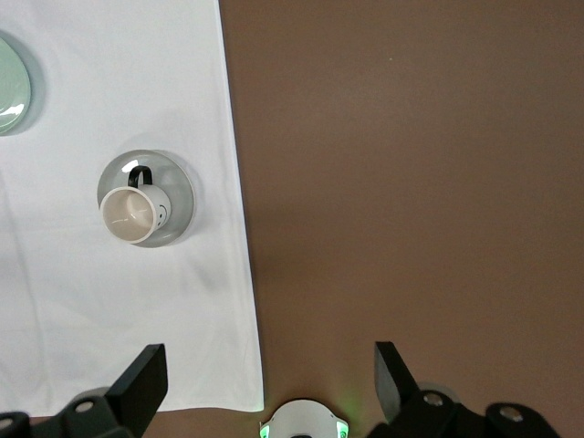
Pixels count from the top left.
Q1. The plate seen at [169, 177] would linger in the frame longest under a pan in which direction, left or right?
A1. Left.

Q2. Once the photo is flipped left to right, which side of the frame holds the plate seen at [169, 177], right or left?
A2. Right.

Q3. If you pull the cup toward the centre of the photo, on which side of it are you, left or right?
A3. Right.

